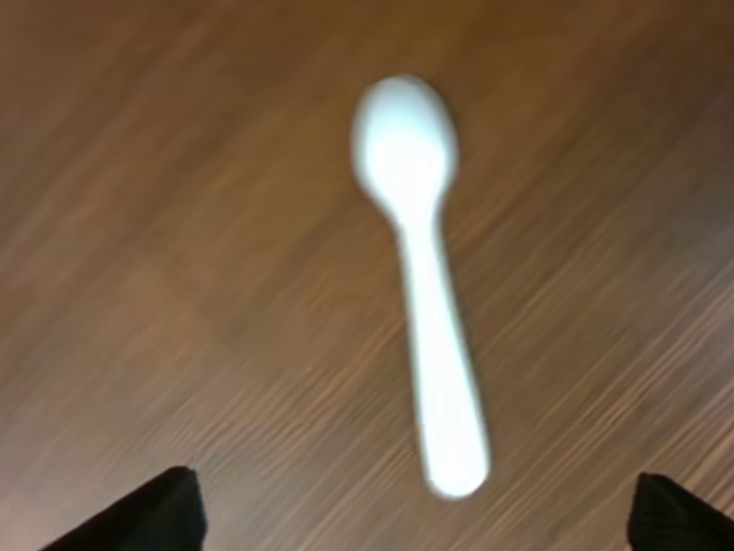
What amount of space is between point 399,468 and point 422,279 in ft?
0.237

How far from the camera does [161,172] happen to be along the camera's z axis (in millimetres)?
231

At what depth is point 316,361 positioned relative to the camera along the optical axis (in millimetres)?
221

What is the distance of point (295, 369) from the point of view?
0.728 ft

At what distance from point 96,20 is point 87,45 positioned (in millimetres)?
10

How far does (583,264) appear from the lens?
206 millimetres

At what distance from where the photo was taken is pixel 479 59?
0.212 m

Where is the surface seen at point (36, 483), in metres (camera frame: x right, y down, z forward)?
(-0.132, 0.083, 0.238)

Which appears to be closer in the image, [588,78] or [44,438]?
[588,78]

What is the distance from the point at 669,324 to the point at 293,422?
14.6 centimetres

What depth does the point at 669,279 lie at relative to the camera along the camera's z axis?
0.660 feet

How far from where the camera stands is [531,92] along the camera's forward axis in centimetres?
20.9

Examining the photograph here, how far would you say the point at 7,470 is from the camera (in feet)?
0.786

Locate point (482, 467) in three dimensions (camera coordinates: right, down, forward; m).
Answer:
(0.044, 0.072, 0.211)

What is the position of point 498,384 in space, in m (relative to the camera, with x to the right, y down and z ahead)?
(0.049, 0.041, 0.210)

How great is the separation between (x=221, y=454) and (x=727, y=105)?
0.758 ft

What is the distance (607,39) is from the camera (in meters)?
0.205

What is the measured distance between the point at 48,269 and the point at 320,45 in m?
0.139

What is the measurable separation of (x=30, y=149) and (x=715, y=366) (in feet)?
0.907

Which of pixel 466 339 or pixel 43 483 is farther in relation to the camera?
pixel 43 483

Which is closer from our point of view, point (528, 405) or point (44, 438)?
point (528, 405)
